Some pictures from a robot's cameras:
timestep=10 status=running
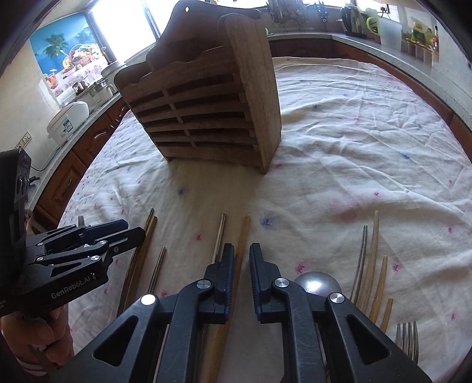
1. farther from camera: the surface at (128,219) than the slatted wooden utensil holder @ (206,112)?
Yes
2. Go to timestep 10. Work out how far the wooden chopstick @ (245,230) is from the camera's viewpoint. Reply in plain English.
Close to 13.8 cm.
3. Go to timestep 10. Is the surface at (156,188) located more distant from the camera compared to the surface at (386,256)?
Yes
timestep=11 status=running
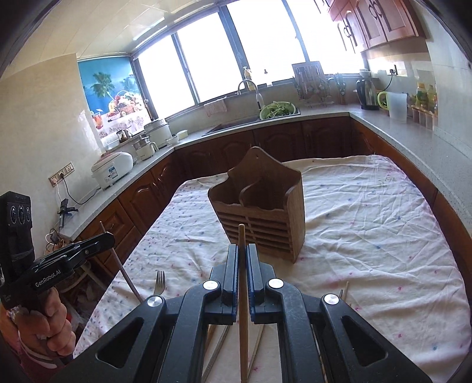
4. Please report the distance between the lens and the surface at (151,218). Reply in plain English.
Close to 120.0 cm.
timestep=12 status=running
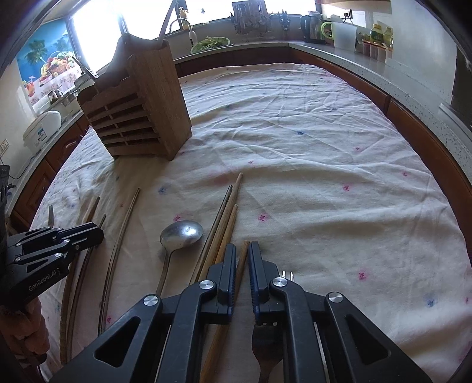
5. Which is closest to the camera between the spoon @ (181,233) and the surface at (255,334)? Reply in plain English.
The surface at (255,334), I think.
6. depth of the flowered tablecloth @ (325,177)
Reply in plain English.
15.3 cm or so.
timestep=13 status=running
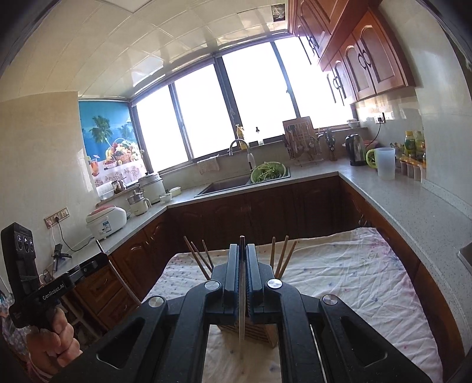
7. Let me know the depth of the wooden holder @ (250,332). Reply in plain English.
Somewhere near 27.8 cm.
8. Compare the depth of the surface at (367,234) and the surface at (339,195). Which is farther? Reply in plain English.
The surface at (339,195) is the farther one.
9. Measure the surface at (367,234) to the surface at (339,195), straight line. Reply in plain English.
roughly 74.9 cm
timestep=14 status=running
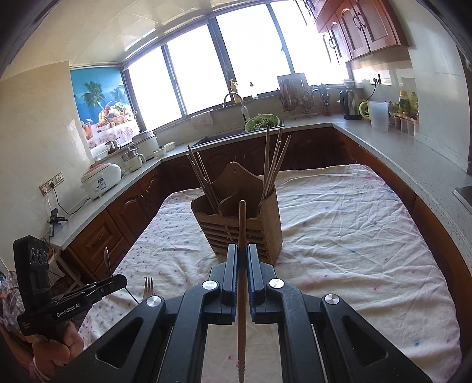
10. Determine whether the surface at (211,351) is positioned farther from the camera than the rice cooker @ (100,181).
No
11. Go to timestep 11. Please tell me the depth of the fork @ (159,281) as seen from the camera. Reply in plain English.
Roughly 33.5 cm.
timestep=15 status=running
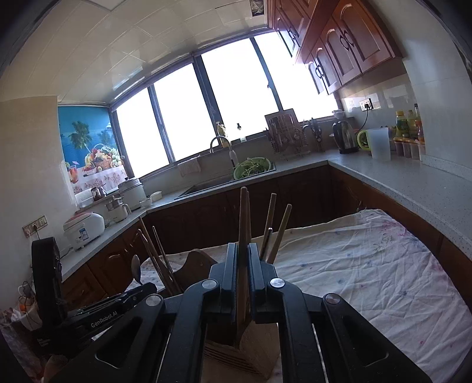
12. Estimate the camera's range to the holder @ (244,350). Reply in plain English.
Somewhere near 12.3 cm.
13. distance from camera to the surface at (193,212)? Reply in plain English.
Estimated at 129.5 cm.
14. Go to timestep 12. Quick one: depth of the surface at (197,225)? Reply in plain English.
Close to 14.4 cm.
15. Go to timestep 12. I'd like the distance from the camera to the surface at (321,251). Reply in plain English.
Maybe 11.6 cm.
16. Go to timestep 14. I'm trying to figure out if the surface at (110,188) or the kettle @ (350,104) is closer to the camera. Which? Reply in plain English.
The kettle @ (350,104) sits closer.
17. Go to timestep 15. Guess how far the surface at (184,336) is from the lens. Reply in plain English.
Depth: 4.8 cm.
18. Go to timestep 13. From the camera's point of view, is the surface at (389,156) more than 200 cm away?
No
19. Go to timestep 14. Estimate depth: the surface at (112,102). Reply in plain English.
Maybe 154.0 cm.
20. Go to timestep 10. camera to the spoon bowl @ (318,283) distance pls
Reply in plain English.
The depth is 10.0 cm.
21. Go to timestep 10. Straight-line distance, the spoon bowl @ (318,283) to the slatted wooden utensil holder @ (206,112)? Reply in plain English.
14.9 cm
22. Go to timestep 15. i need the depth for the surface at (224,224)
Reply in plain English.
129.5 cm, roughly.
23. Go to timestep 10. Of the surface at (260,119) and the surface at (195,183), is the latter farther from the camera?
Yes
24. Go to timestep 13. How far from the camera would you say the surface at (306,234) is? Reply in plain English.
Approximately 132.4 cm.
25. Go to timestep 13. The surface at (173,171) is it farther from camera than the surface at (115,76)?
Yes
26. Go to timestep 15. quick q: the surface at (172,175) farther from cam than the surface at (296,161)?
Yes
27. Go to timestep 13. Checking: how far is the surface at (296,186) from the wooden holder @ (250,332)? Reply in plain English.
Best guess: 106.8 cm.
